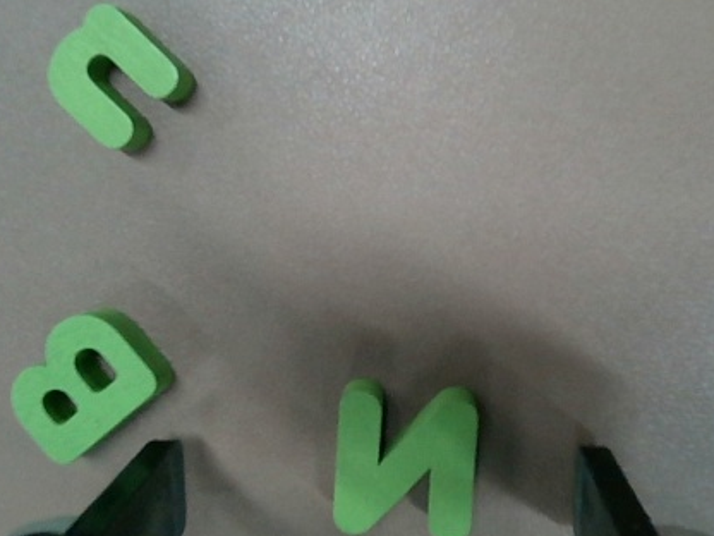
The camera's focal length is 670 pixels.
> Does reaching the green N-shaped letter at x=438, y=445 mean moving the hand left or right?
Right, that's it.
